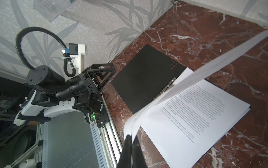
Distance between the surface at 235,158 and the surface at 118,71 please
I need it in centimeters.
55.3 cm
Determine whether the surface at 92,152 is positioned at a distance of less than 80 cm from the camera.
yes
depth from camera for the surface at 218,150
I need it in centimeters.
28.5 cm
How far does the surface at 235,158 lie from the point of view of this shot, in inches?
10.4 in
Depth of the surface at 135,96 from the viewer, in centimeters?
46.8 cm
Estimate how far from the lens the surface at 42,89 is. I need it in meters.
0.255 m
